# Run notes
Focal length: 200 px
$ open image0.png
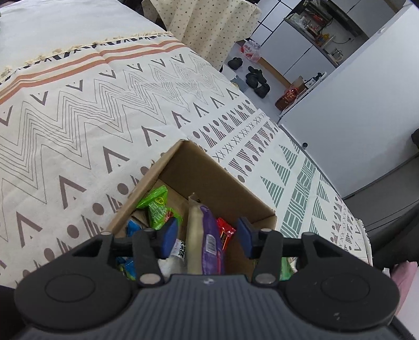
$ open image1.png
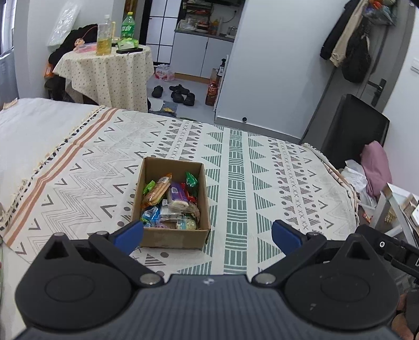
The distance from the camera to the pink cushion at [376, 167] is 71.3 cm.
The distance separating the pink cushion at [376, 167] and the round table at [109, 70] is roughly 142.7 cm.
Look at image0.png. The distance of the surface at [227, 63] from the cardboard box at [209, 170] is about 188.9 cm.
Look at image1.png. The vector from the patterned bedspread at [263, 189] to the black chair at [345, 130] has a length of 57.2 cm.
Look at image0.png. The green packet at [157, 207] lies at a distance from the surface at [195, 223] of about 4.8 cm.
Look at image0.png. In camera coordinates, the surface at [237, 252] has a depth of 23.6 cm.
